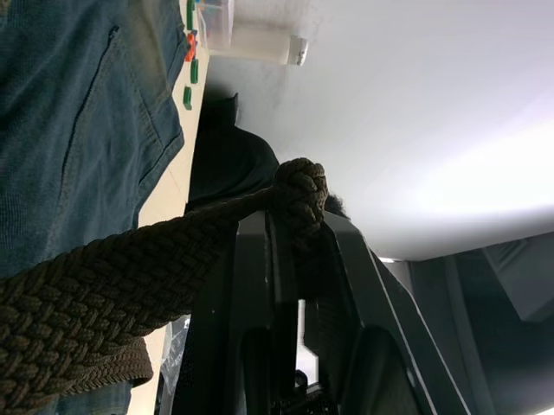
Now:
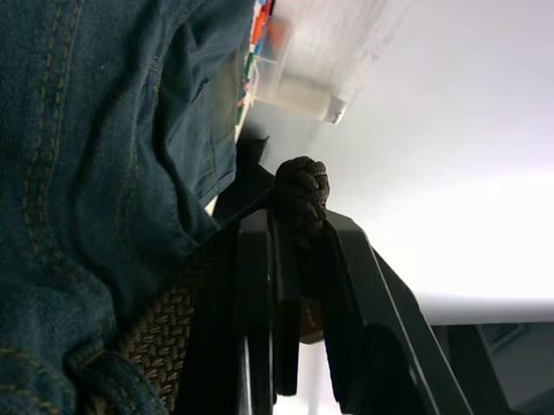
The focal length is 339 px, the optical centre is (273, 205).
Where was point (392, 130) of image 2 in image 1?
[362, 62]
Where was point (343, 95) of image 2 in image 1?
[303, 32]
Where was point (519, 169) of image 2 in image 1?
[502, 80]
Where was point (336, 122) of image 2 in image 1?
[301, 63]
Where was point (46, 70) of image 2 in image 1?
out of view
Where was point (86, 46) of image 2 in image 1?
out of view
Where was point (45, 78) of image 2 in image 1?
out of view
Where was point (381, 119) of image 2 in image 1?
[348, 52]
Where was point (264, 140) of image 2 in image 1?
[233, 98]
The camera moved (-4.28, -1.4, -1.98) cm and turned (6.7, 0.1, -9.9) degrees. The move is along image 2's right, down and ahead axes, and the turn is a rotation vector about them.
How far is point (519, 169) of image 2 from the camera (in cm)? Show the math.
Same point in image 1: (502, 80)
Lens distortion: too large to triangulate
Depth ~ 87.2 cm
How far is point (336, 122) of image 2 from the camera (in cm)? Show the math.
Same point in image 1: (301, 63)
Lens distortion: small
Corrected for the turn = (301, 63) rotated by (-6.7, -0.1, 9.9) degrees = (319, 114)
Parallax in x = 319 - 336 = -17 px
Pixels from centre = 319 - 273 = 46 px
Depth = (focal length * move right - pixels from centre * move ahead) / parallax = (339 * (-4.28) - 46 * (-1.98)) / (-17) = (-1450.92 - (-91.08)) / (-17) = -1359.84 / (-17) = 80.0 cm
